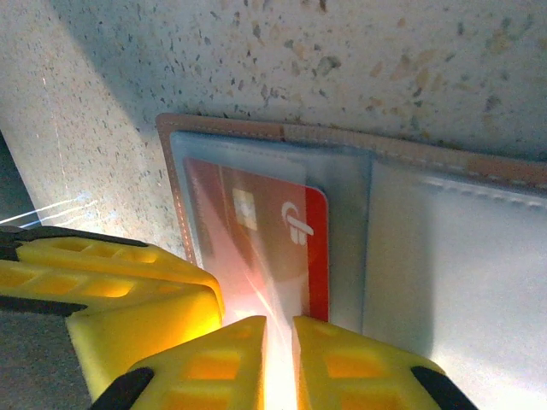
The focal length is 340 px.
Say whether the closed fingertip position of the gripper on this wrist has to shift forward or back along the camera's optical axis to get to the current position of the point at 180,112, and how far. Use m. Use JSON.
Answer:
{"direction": "forward", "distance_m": 0.025}

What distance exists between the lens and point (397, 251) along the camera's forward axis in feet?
0.213

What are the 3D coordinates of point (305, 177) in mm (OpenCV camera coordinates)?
(7, -7, 75)

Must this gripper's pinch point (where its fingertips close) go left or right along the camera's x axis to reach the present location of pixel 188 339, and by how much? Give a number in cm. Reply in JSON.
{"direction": "left", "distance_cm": 2.5}

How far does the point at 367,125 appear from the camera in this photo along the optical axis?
0.069 meters

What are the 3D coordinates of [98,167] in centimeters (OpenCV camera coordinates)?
(-11.0, -2.5, 20.7)

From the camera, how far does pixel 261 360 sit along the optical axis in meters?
0.067

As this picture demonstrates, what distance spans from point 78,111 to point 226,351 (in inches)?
7.39

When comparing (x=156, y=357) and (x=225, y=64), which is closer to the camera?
(x=156, y=357)

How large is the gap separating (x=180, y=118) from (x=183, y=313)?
6.7cm

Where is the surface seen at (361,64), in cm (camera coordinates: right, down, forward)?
(1.7, -2.8, 6.5)

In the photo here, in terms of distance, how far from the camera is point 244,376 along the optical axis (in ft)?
0.198

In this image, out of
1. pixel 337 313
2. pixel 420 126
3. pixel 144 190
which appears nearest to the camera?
pixel 420 126

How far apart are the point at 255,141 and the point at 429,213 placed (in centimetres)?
4.6

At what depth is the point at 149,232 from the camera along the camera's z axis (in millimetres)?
185

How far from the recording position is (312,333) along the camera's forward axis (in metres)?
0.078

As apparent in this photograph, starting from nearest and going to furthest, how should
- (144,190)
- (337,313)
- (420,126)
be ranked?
(420,126)
(337,313)
(144,190)

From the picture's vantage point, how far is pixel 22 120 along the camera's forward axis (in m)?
0.326

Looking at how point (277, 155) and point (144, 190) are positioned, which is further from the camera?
point (144, 190)

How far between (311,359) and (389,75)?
0.057 metres

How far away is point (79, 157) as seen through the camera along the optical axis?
0.760ft

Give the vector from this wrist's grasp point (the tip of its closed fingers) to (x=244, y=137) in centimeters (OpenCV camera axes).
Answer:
(-1.0, -5.5, 0.1)

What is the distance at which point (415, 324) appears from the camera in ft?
0.218

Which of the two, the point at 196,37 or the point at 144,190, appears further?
the point at 144,190

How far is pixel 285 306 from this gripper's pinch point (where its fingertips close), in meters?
0.007

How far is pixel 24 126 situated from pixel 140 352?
1.153 feet
